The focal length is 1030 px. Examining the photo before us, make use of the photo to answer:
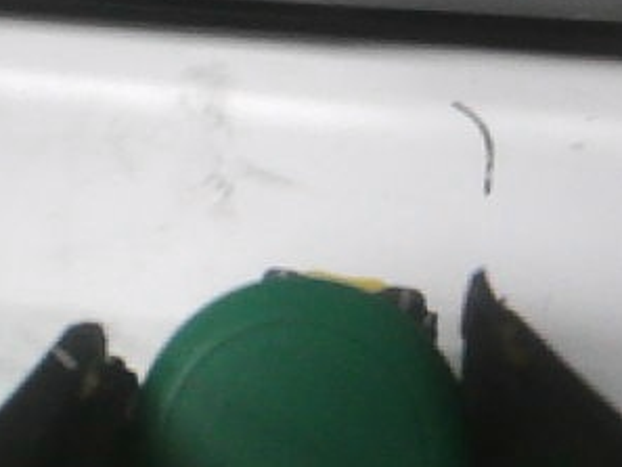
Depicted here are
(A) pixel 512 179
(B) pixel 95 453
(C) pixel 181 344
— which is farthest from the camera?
(A) pixel 512 179

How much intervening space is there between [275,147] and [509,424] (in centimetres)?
19.9

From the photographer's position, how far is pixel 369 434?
0.101 meters

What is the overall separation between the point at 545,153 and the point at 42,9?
0.150m

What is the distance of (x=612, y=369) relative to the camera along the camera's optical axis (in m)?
0.269

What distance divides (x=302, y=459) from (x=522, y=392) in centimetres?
2.2

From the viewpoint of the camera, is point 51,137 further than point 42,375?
Yes

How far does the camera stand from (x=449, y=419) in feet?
0.299

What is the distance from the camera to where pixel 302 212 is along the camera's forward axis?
28.2 cm

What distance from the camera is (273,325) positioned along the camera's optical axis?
10.7 cm

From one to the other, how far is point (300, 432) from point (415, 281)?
0.582 feet

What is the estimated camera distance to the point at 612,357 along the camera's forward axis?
0.269 metres

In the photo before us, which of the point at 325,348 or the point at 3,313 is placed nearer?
the point at 325,348

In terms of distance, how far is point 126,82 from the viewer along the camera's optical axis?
29.1 cm

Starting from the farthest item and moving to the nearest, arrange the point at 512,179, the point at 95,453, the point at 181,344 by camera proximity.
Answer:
the point at 512,179
the point at 181,344
the point at 95,453

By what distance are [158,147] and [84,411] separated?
7.82 inches

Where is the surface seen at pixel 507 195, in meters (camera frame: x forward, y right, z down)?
(0.278, 0.052, -0.010)

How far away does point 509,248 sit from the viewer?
27.6cm

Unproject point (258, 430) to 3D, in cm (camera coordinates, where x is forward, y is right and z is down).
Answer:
(10.2, -0.5, 1.9)

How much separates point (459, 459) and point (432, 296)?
191 millimetres

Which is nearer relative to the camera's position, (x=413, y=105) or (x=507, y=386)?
(x=507, y=386)

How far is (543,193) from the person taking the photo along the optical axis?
277 mm

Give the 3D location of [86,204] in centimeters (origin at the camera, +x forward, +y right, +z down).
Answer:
(28.6, -6.2, -0.8)
